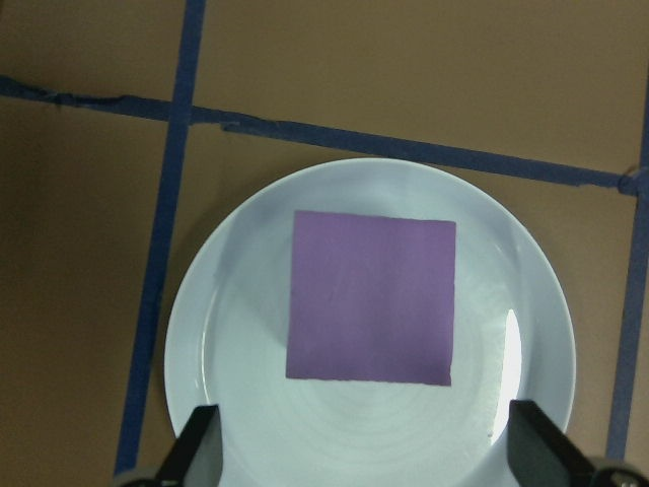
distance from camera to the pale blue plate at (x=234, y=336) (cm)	22.5
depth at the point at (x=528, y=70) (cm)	24.4
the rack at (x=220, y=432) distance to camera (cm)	Not in frame.
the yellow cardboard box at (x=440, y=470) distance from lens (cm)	Yellow cardboard box not found.
